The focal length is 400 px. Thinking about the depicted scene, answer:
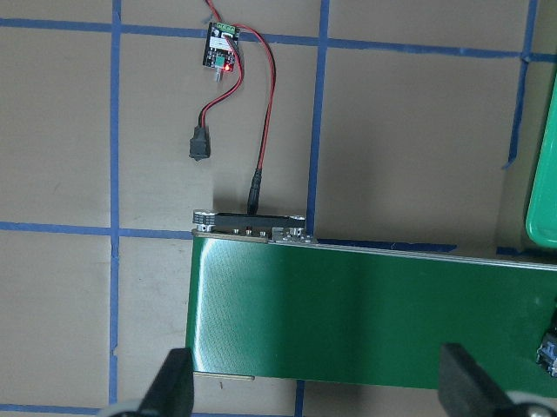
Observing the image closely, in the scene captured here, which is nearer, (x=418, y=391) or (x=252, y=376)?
(x=252, y=376)

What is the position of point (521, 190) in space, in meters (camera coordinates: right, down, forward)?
(0.302, -0.024, 0.505)

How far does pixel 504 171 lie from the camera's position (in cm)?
50.1

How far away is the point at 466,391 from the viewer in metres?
0.122

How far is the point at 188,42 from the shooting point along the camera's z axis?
0.473 meters

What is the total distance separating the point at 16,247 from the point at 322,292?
377mm

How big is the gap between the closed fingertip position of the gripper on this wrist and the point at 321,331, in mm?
288

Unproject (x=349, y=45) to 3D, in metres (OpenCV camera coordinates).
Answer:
(0.081, -0.195, 0.478)

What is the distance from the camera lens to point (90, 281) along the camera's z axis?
19.81 inches

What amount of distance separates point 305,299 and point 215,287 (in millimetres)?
97

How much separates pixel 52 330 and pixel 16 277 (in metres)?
0.080

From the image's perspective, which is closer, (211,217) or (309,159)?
(211,217)

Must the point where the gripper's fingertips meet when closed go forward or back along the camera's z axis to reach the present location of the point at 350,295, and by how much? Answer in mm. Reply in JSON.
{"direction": "forward", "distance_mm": 274}

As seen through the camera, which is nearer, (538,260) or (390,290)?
(390,290)

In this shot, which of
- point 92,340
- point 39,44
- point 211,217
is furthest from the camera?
point 92,340

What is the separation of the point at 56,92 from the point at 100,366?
0.344m

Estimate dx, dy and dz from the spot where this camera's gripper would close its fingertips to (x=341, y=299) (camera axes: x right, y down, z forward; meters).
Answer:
(0.053, 0.039, 0.274)

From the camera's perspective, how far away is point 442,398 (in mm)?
141

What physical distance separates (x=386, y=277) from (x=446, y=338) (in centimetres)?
9.6

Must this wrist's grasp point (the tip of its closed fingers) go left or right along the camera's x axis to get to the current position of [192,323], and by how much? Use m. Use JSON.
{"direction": "left", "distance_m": 0.107}

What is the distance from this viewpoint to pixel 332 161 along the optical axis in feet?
1.619

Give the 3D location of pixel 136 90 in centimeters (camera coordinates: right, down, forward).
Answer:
(-17.1, -14.2, 47.8)

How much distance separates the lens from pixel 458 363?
128 mm

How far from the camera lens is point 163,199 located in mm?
494

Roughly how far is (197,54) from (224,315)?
302 mm

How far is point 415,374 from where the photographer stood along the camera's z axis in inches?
17.54

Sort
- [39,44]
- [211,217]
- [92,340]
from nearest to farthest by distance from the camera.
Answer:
[211,217], [39,44], [92,340]
